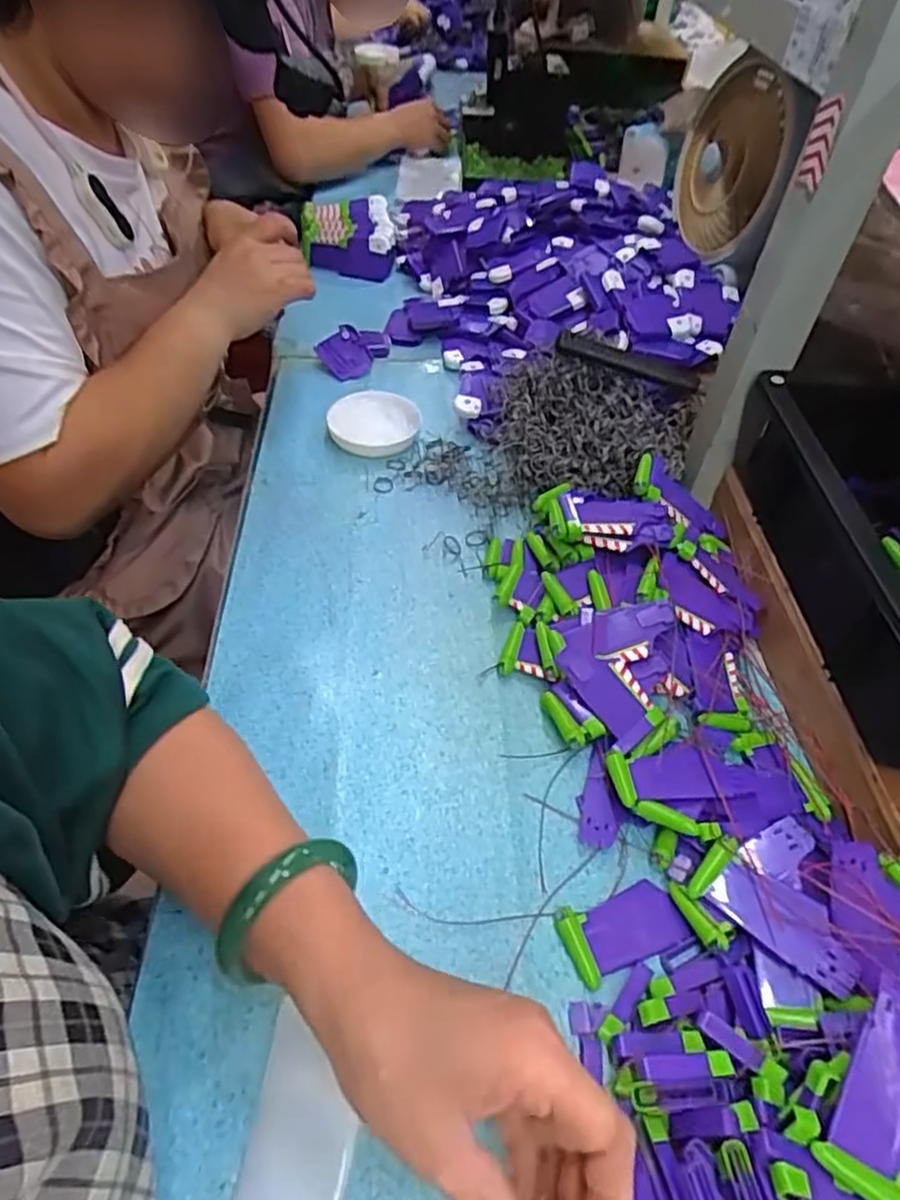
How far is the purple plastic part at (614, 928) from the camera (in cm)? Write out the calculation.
Opposite edges: (566, 955), (672, 901)
Actual size ≈ 6.8 cm
Size in the image = √((672 − 566)² + (955 − 901)²) = 119 px
Focal length ≈ 700 px
Depth = focal length × actual size ÷ size in the image = 700 × 6.8 ÷ 119 = 40.0 cm
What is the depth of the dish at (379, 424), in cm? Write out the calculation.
Opposite edges: (325, 424), (421, 424)
Actual size ≈ 9.6 cm
Size in the image = 421 − 325 = 96 px
Depth = focal length × actual size ÷ size in the image = 700 × 9.6 ÷ 96 = 70.0 cm
